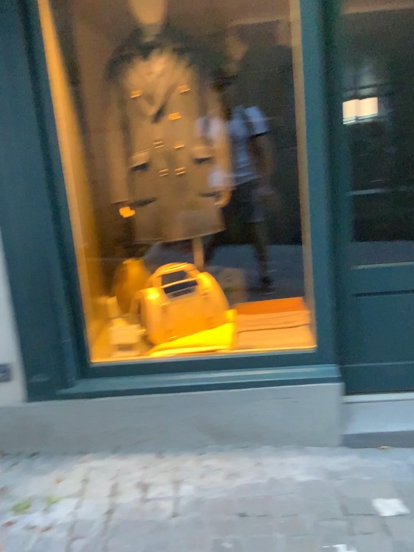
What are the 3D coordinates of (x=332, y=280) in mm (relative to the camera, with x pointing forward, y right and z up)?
(2376, 547, -20)

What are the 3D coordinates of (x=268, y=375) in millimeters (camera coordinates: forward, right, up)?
(2219, 248, -403)

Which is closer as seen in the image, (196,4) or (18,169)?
(18,169)

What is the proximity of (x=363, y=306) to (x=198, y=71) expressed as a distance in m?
1.29

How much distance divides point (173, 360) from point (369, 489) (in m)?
0.88

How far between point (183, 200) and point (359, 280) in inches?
34.5

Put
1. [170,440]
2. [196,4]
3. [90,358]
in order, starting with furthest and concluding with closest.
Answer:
[196,4], [90,358], [170,440]

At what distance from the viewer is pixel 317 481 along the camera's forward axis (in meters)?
1.99

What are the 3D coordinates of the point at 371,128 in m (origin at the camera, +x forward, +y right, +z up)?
(2.14, 0.65, 0.58)

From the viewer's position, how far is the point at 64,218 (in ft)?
7.08

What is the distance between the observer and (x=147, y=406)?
223cm

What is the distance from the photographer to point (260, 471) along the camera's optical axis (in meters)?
2.07

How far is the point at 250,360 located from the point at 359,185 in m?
0.84

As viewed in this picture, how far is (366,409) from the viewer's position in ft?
7.40

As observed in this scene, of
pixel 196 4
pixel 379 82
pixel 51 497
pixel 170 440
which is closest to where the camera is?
pixel 51 497

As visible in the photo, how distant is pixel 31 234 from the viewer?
84.7 inches

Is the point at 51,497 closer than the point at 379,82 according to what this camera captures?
Yes

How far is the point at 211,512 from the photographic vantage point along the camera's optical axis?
1848 mm

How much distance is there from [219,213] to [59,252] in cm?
77

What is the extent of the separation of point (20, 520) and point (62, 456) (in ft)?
1.42

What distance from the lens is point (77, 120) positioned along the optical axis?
2584mm

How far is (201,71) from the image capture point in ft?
8.07

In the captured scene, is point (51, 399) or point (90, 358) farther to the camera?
point (90, 358)
